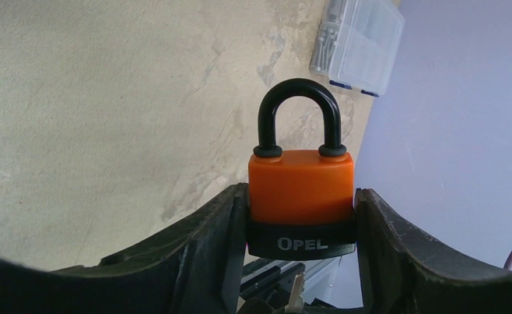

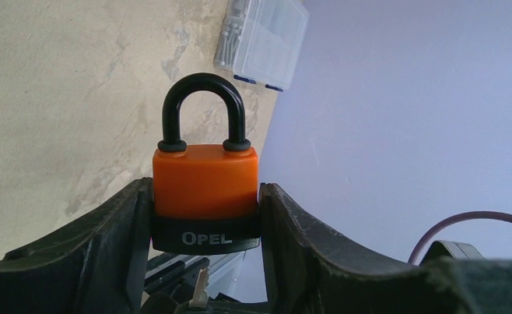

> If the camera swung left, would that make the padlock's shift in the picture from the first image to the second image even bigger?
No.
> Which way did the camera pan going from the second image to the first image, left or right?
Left.
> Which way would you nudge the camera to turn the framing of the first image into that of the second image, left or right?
Right.
